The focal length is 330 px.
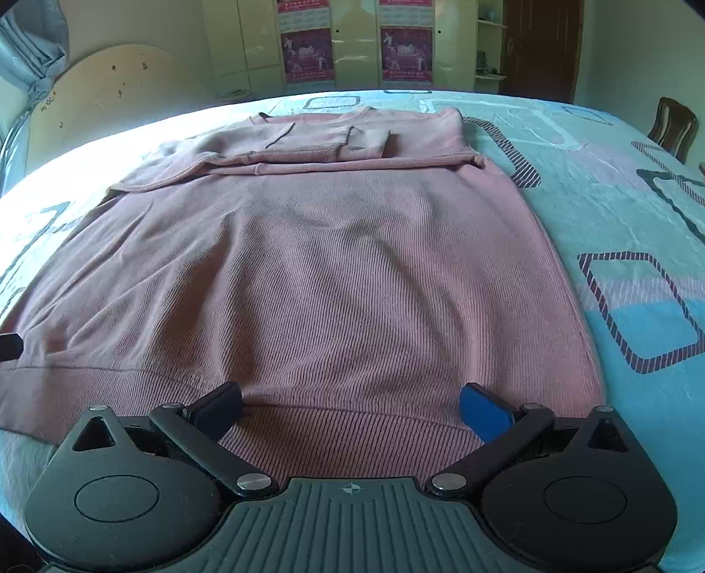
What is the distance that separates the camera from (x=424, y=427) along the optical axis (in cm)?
13.0

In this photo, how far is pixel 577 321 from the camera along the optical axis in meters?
0.160

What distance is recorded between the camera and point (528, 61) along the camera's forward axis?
7.502ft

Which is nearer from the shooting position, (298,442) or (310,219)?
(298,442)

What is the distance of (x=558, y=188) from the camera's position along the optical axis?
29.5cm

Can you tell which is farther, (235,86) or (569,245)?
(235,86)

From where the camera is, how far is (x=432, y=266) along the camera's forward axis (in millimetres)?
204

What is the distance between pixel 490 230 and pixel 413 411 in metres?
0.156

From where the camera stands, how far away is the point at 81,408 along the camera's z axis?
0.136 m

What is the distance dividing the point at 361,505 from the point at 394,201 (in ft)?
0.830

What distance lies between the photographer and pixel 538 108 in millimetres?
555

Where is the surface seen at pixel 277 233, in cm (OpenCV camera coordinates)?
(-5.6, -4.0, 24.3)

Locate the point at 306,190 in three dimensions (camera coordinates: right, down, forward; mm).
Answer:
(-44, -91, 305)

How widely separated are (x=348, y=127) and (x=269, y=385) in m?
0.370

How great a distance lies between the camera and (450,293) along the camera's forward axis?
0.186m

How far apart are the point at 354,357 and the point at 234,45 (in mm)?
2926

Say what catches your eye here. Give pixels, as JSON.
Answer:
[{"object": "wooden chair", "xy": [672, 125]}]

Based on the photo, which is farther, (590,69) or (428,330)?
(590,69)
